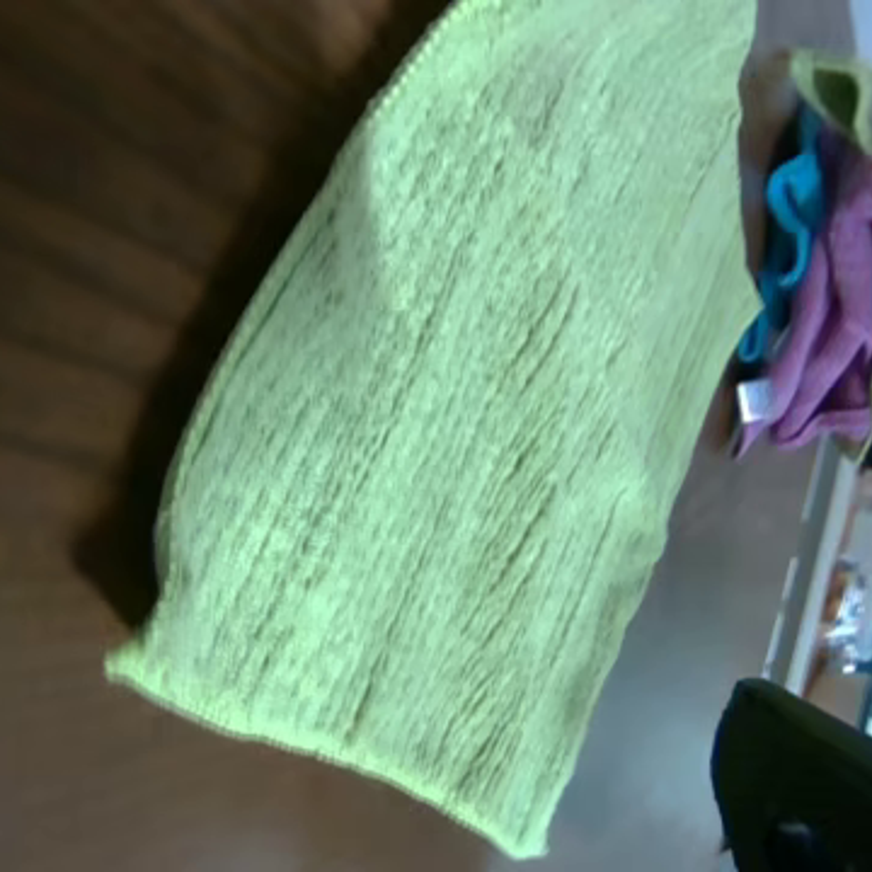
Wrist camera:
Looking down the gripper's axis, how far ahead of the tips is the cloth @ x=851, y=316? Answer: 34.4 centimetres
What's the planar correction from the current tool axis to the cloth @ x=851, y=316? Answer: Right by 28.2 centimetres, down by 5.7 centimetres
